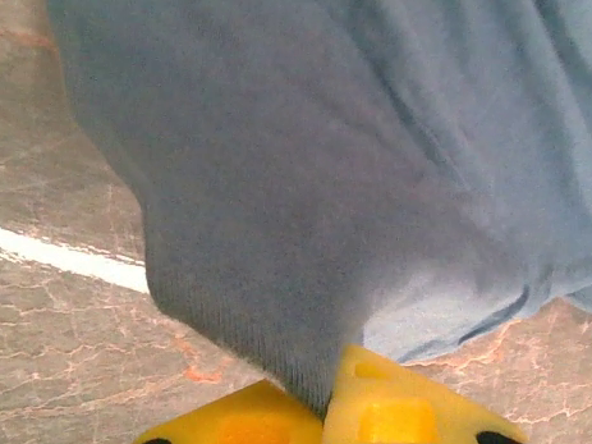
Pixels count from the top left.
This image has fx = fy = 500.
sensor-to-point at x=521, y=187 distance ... 22.2 cm.
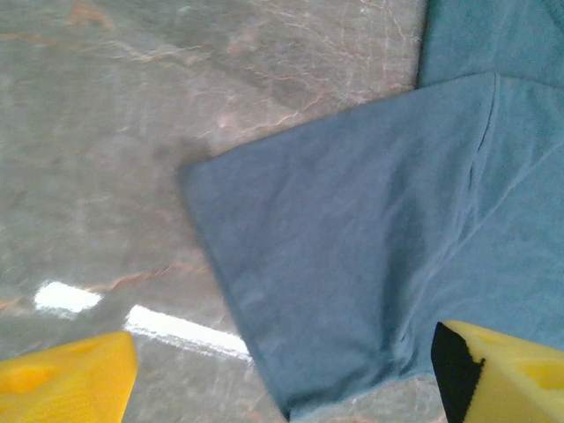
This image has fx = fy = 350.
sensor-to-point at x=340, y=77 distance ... 20.0 cm.
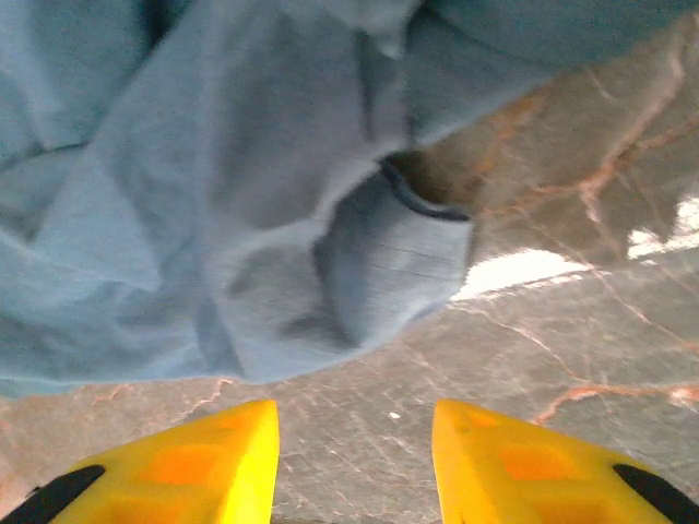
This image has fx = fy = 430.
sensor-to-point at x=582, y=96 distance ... 9.4 cm.
